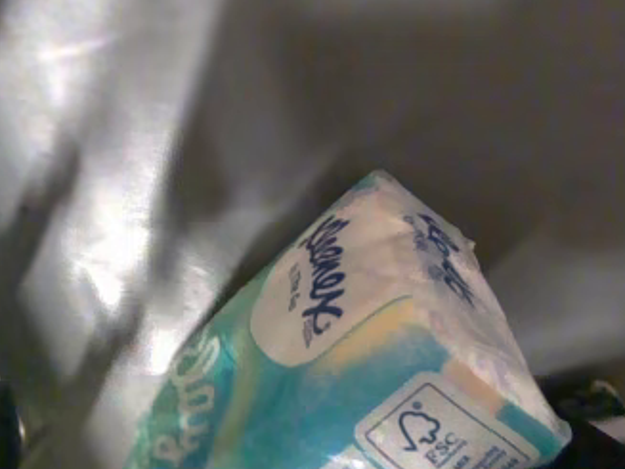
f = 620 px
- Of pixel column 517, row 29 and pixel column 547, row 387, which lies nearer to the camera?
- Pixel column 517, row 29
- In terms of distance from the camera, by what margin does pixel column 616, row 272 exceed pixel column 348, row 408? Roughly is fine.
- Around 0.04 meters
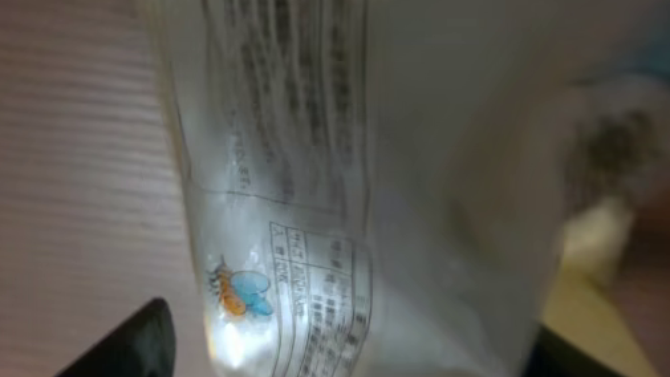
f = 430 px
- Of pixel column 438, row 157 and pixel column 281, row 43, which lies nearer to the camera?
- Pixel column 281, row 43
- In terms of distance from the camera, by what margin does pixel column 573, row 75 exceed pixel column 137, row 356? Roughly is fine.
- Around 0.03 meters
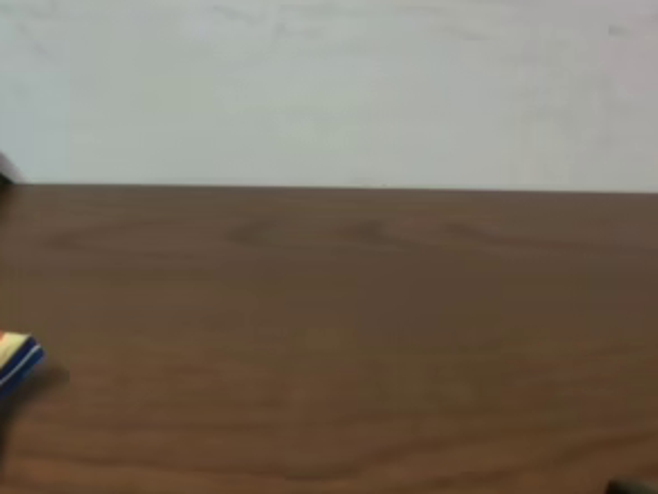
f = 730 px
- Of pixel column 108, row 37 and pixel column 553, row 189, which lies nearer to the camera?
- Pixel column 108, row 37
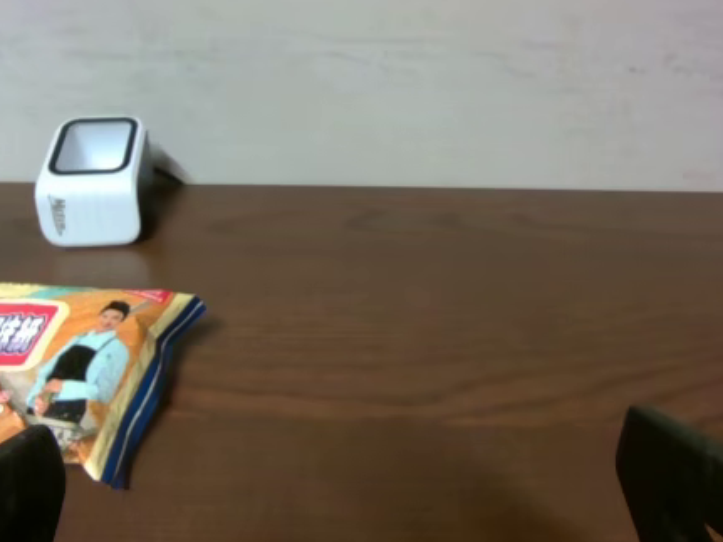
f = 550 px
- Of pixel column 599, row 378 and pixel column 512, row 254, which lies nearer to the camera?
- Pixel column 599, row 378
